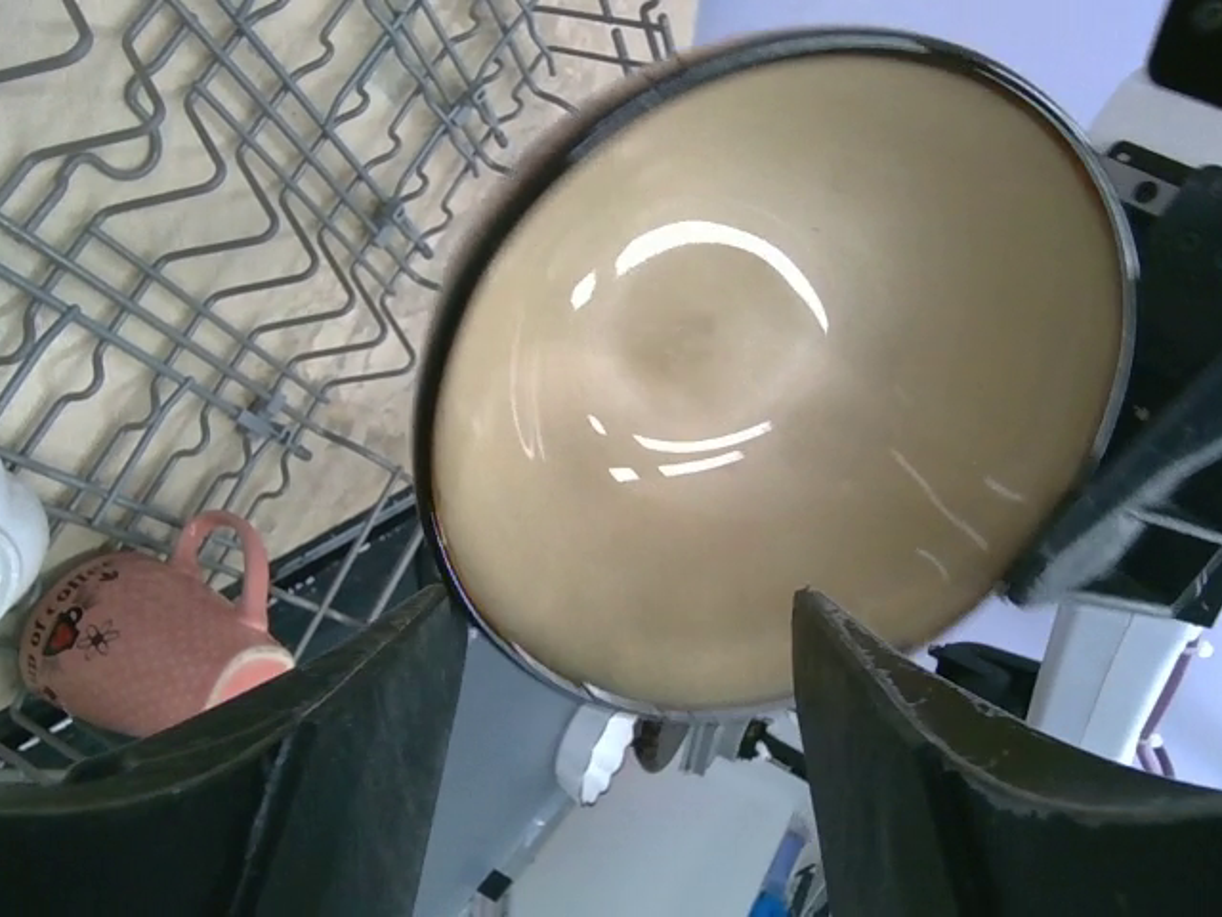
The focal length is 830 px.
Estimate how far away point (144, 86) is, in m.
0.305
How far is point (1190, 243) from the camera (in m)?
0.209
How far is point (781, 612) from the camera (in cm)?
17.7
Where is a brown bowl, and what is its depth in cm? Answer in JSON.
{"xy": [778, 367], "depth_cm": 16.8}
